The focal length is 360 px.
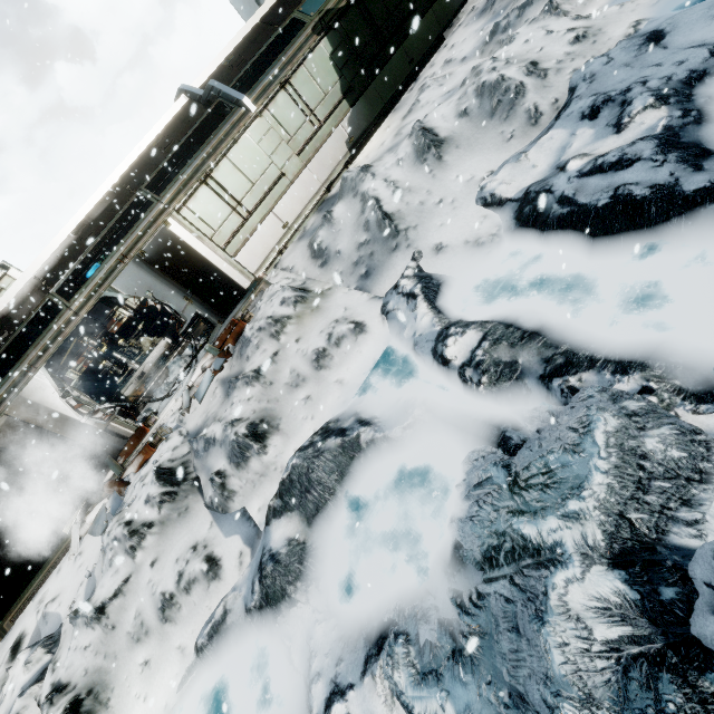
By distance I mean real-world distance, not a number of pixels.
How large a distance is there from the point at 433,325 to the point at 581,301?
6.77 feet

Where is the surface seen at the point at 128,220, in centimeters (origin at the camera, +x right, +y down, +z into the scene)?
(-881, -528, 1379)

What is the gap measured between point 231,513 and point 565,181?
778 cm

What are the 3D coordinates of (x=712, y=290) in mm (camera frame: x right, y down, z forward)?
(3752, -701, 3770)

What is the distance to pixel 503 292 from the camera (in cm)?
575

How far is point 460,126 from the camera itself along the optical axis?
27.0 ft

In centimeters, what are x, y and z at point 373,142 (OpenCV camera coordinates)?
(52, -693, 1152)

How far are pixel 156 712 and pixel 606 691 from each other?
6315 mm

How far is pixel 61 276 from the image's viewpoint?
1004 cm

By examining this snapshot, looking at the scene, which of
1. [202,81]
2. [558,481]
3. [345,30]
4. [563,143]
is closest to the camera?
[558,481]

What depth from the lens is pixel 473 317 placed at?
5711mm

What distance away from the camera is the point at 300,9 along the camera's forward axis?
10.9 meters

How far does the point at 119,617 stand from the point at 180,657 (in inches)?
59.4

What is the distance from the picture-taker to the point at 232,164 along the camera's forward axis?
9.80 m

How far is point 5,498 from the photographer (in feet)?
28.5

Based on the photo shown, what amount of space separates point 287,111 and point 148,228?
5.13 meters

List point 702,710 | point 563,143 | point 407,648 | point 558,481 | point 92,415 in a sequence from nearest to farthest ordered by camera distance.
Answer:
1. point 702,710
2. point 558,481
3. point 407,648
4. point 563,143
5. point 92,415

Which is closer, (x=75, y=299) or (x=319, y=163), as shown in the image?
(x=75, y=299)

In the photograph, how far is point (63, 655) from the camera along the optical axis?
6348 mm

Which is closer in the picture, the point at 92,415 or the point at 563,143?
the point at 563,143

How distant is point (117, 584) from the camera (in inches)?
251

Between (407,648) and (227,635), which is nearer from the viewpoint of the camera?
(407,648)

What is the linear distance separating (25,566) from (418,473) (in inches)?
433
